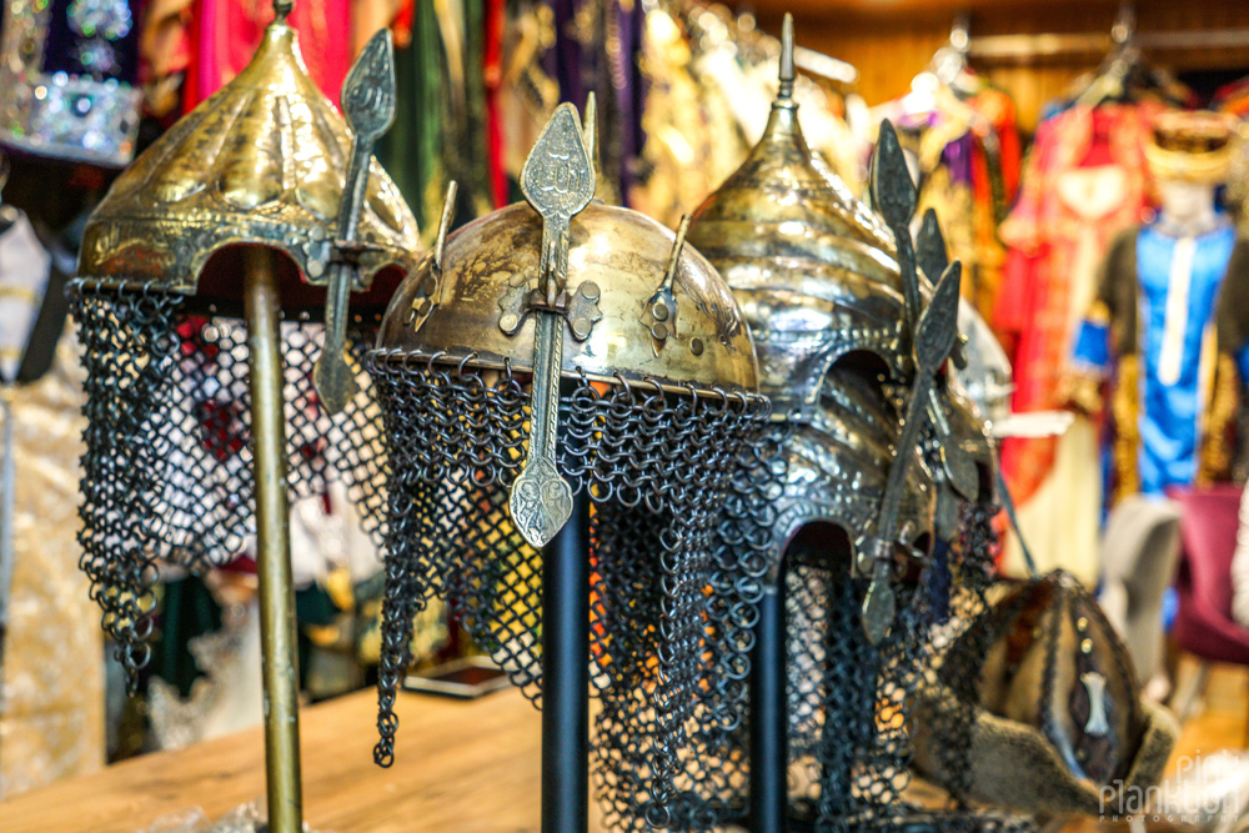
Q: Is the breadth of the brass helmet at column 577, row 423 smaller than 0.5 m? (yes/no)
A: Yes.
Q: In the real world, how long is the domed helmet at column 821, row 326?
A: 0.345 m.
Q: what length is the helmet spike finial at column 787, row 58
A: 0.057 m.
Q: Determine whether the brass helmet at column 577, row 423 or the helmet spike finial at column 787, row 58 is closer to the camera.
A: The brass helmet.
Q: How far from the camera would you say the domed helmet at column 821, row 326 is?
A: 1.082 m.
